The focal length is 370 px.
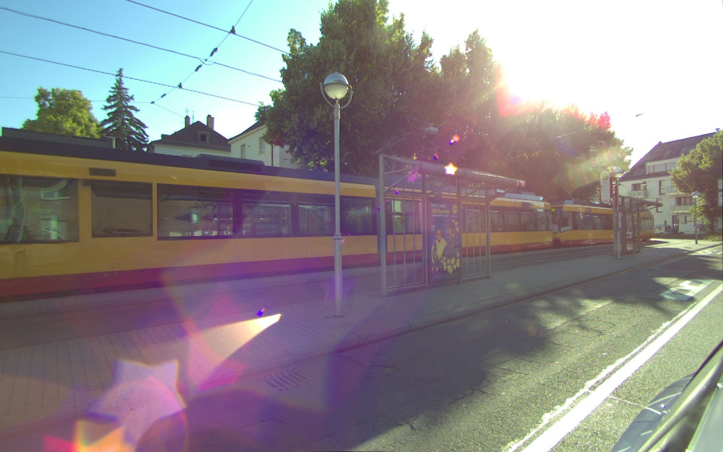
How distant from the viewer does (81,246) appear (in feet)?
26.0

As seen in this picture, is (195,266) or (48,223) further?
(195,266)

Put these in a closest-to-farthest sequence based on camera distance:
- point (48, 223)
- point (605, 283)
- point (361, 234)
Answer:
point (48, 223), point (605, 283), point (361, 234)

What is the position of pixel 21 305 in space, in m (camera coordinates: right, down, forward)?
(-5.97, 1.43, 6.67)

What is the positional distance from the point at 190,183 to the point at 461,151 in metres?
16.8

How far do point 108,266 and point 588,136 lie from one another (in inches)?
1445

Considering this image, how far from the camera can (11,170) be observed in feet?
23.8

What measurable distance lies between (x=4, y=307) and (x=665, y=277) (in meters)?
14.9

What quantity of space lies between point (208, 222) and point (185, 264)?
116cm

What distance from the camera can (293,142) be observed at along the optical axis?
760 inches

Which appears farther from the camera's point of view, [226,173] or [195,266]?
[226,173]

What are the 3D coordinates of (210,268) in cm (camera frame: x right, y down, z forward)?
(-377, 117, 965)

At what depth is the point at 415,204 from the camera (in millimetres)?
8138

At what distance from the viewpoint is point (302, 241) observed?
37.6ft

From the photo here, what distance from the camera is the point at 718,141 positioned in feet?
135

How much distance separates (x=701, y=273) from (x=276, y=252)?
494 inches

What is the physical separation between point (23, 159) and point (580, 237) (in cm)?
2893

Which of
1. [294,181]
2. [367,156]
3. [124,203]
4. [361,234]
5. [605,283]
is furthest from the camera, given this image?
[367,156]

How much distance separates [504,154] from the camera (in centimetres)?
2907

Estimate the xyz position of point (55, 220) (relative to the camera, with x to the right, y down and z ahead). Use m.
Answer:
(-6.19, -0.03, 7.68)

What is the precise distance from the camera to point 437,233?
333 inches

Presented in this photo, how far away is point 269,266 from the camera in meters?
10.7

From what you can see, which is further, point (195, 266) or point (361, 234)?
point (361, 234)
